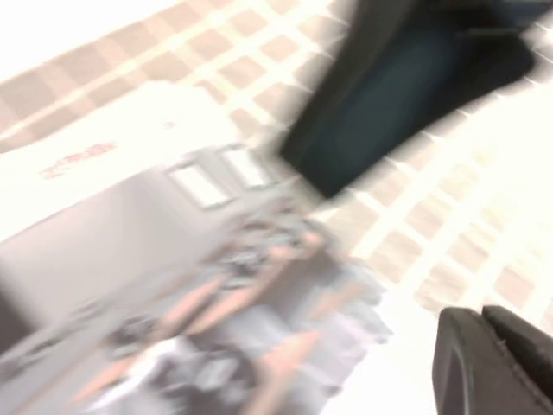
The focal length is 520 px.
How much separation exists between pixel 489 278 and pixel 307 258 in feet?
0.40

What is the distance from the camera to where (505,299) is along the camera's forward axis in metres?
0.34

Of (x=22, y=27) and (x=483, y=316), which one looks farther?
(x=22, y=27)

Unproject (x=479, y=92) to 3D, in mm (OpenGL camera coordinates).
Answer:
(60, 35, -152)

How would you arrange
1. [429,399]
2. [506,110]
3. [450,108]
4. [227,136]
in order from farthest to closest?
1. [506,110]
2. [227,136]
3. [429,399]
4. [450,108]

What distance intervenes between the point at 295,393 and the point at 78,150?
196 mm

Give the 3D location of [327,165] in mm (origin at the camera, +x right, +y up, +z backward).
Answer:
(17, 15, -165)

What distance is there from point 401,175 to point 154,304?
196 millimetres

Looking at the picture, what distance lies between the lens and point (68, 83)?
0.35 metres

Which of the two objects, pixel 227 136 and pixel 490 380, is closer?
pixel 490 380

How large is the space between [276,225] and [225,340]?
0.08 m

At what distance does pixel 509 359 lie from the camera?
87 millimetres

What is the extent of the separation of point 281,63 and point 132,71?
114 mm

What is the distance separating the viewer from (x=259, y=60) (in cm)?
40.8

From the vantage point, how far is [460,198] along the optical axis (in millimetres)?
375

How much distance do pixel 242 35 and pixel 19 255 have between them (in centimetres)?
24.2

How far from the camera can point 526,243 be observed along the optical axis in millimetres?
365

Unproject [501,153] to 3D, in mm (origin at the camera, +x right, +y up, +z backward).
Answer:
(178, 48, -410)

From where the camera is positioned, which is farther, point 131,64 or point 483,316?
point 131,64

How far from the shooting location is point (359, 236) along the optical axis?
1.105 feet

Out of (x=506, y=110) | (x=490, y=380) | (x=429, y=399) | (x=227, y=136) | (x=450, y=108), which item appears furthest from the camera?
(x=506, y=110)

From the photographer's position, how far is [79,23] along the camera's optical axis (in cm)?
38.9

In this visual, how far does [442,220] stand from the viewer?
0.36m
